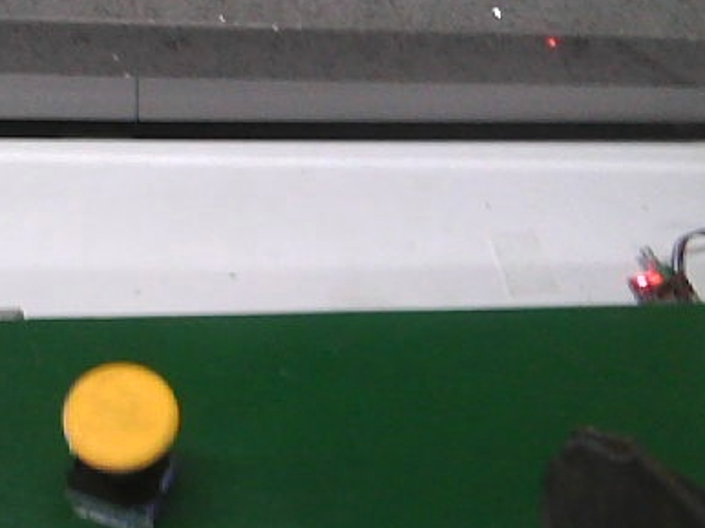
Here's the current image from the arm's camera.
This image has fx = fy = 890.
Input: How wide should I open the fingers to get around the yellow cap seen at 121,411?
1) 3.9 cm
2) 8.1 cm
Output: 1) 3.9 cm
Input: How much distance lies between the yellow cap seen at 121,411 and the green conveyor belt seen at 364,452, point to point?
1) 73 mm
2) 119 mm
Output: 2) 119 mm
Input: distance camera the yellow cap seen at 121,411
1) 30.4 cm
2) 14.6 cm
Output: 1) 30.4 cm
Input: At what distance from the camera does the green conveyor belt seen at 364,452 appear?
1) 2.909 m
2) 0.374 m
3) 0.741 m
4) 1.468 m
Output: 2) 0.374 m
